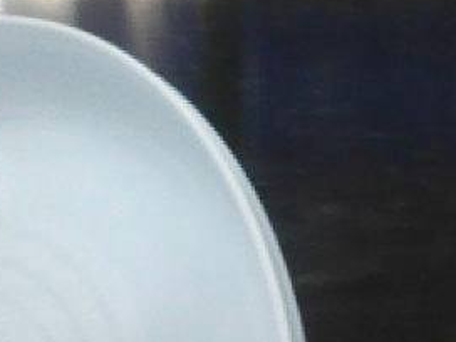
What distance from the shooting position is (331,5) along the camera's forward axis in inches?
20.14

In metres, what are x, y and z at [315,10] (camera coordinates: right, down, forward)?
(0.054, -0.098, 0.508)

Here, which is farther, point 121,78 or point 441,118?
point 441,118

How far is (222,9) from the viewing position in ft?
1.705

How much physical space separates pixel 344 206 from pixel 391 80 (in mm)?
97

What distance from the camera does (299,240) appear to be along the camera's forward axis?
375 millimetres

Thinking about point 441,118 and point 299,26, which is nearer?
point 441,118

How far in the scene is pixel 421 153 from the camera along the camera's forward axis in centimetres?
40.6

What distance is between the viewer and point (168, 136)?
0.513 ft

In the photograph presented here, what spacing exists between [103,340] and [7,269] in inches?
1.07

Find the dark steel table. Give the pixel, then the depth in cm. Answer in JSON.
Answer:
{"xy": [414, 66], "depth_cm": 45.7}

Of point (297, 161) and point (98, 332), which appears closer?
point (98, 332)

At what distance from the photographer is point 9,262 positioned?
0.569 feet

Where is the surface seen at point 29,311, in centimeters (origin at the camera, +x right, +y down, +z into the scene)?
(-3.9, 2.8, 16.9)

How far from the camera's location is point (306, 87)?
1.488ft

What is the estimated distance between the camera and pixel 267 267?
0.136 meters

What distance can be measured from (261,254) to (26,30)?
0.067 metres

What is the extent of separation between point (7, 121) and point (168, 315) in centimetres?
5.6
